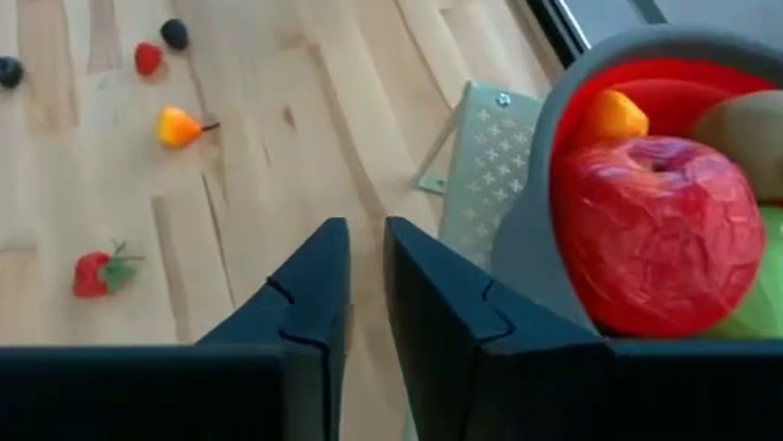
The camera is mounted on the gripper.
* **the green apple located at <782, 311> distance from viewpoint (cm):** 20.1
* **the small orange fruit located at <613, 121> left or right of hand:** right
* **the red apple located at <661, 236> left-right offset from the fingertips (cm; use signs: + is right):** +10.4
* **the green apple located at <782, 311> L/R of the gripper:** right
* **forward gap from fingertips along the gripper's axis to the red apple located at <661, 236> (cm):** 5.7
